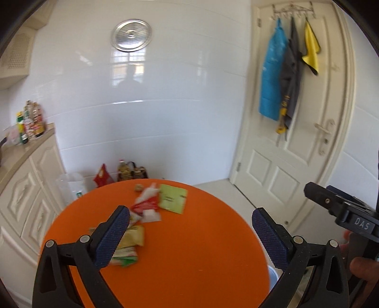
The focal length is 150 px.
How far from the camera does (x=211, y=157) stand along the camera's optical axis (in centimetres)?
161.1

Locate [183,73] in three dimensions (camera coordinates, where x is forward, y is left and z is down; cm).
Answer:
(110.2, 4.7, -72.8)

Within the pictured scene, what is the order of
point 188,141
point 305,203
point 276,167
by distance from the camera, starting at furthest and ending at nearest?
point 188,141 → point 276,167 → point 305,203

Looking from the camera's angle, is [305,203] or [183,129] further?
[183,129]

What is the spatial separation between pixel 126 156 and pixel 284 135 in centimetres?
141.1

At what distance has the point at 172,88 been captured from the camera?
1.140 metres

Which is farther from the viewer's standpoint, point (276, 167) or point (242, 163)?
point (242, 163)

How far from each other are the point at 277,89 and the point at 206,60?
65.3cm

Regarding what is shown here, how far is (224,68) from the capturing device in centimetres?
116.3

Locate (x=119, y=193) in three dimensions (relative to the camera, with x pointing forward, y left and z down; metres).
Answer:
(0.433, 0.227, 0.110)

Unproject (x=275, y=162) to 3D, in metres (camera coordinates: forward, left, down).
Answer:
(1.122, -0.757, 0.025)

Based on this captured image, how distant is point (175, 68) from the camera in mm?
1062

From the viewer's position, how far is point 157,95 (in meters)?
1.137

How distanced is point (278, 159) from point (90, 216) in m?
1.302

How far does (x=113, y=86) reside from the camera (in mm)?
979

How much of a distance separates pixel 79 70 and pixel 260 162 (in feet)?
6.077

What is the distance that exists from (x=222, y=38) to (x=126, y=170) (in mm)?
1529

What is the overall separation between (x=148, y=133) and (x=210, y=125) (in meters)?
0.599

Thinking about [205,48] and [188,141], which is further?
[188,141]

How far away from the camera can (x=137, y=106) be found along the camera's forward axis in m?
1.126

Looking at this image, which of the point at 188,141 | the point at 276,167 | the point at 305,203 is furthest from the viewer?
the point at 188,141

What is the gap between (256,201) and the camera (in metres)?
1.384

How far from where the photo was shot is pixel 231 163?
175.0 cm
